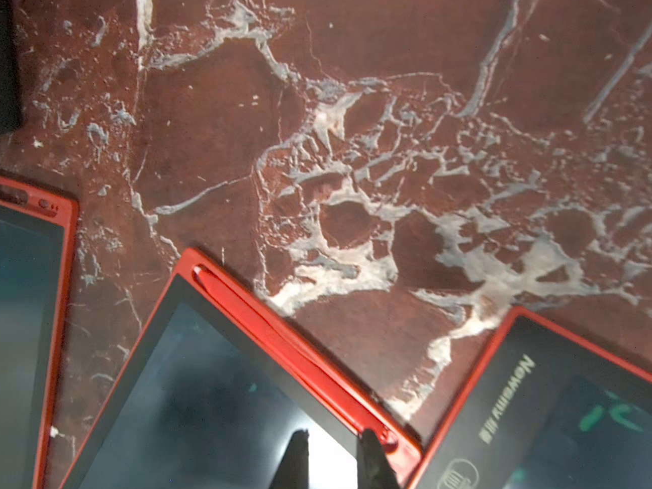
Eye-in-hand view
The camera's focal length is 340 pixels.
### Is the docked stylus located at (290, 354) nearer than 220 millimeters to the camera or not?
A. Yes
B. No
A.

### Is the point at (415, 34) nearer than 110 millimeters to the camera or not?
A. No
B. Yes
A.

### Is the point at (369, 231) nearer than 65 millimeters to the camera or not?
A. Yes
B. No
B.

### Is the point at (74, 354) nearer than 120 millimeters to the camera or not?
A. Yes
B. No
B.

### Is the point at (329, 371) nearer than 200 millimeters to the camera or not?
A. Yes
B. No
A.

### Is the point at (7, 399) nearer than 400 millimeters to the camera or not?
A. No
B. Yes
B.

